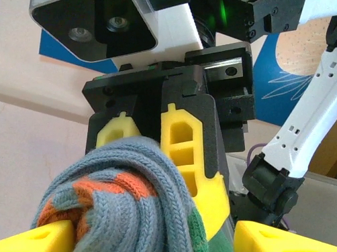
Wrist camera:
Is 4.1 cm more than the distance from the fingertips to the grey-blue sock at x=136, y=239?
yes

